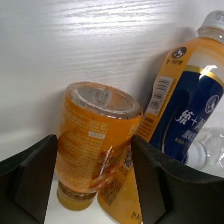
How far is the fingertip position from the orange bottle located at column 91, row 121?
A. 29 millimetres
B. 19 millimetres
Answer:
A
